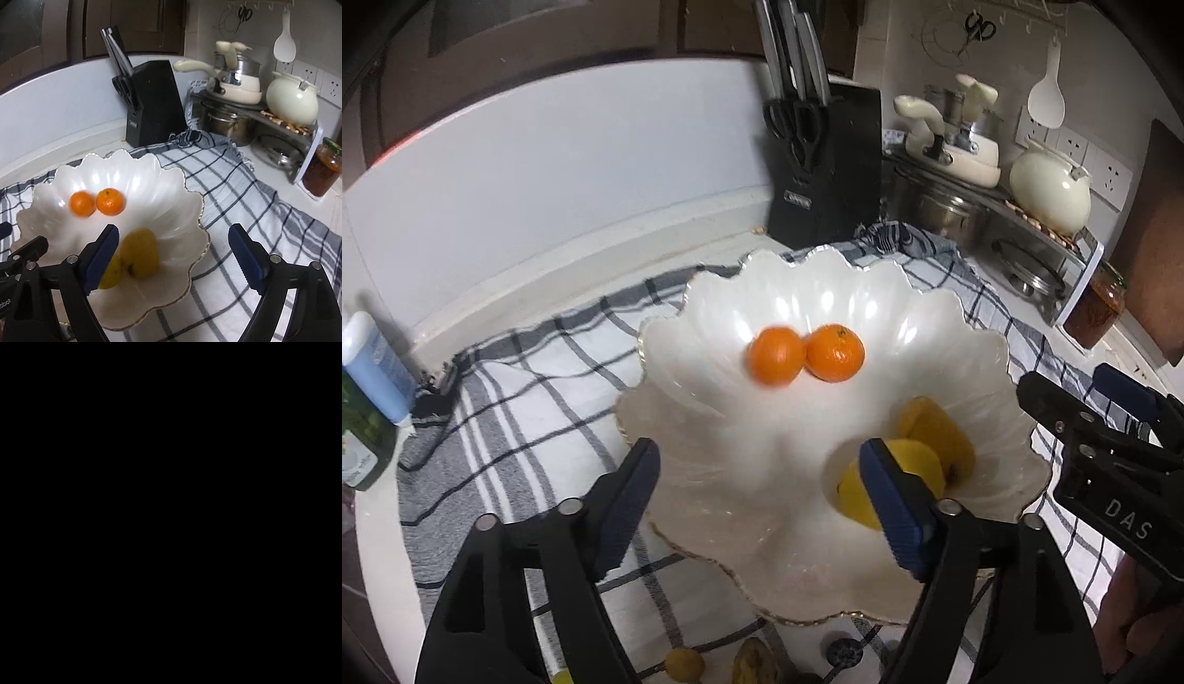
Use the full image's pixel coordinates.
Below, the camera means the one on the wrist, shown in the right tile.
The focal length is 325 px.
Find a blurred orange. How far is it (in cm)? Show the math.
Position in the image: (777, 355)
Endpoints: (743, 357), (805, 357)
Apparent span = 805 - 743 = 62 px
Actual span ≈ 4.5 cm
Depth = focal length × actual span / apparent span = 325 × 4.5 / 62 = 23.6 cm
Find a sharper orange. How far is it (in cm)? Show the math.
Position in the image: (836, 352)
Endpoints: (805, 354), (865, 352)
Apparent span = √((865 - 805)² + (354 - 352)²) = 60 px
Actual span ≈ 4.7 cm
Depth = focal length × actual span / apparent span = 325 × 4.7 / 60 = 25.5 cm
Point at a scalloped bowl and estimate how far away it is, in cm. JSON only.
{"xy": [947, 316], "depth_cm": 25.2}
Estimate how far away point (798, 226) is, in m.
0.388
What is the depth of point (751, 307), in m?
0.263
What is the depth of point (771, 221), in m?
0.417
